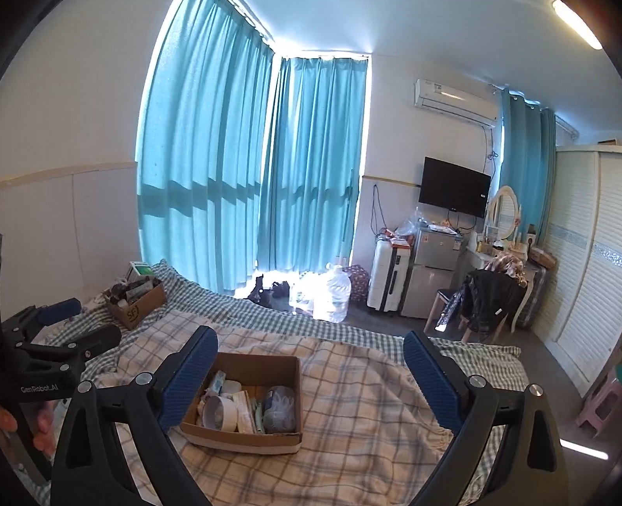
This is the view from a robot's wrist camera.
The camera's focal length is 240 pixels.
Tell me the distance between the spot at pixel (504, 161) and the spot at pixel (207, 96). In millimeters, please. Approximately 2621 millimeters.
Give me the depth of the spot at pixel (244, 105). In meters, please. Approximately 1.595 meters.
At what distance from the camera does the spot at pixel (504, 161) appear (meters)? Approximately 1.703 meters.
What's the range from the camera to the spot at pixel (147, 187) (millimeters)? Approximately 936 millimeters.
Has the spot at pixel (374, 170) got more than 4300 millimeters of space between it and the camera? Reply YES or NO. NO.
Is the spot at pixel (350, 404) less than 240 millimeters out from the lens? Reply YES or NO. NO.
